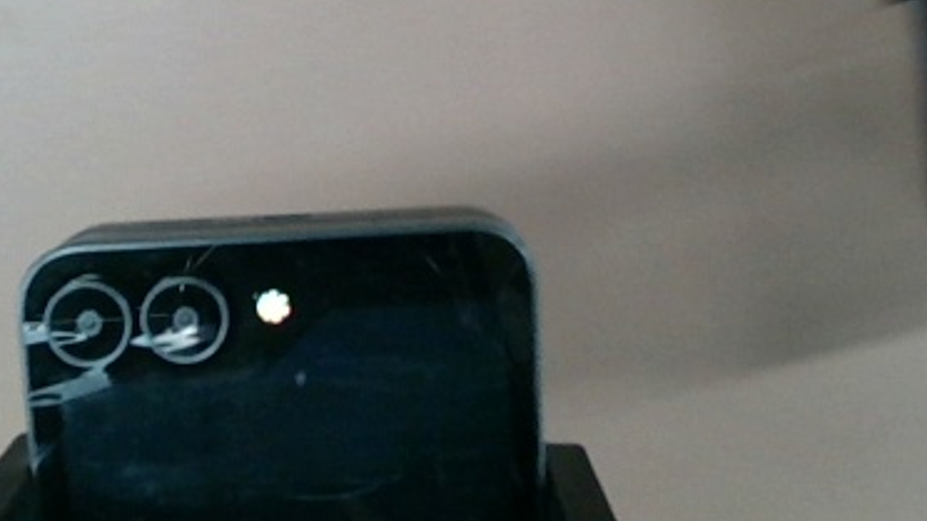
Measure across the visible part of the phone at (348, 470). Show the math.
True size ~ 7.1 cm
Opposite edges: (39, 483), (542, 462)
Size in the image = sqrt((542 - 39)**2 + (483 - 462)**2) = 503 px
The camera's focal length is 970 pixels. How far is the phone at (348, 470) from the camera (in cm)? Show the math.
Distance from the camera = focal length * true size / size in the image = 970 * 7.1 / 503 = 13.7 cm
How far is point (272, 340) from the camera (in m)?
0.132
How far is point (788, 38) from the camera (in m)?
0.412
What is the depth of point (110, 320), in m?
0.131
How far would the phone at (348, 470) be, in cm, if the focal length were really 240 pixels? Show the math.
Distance from the camera = focal length * true size / size in the image = 240 * 7.1 / 503 = 3.4 cm
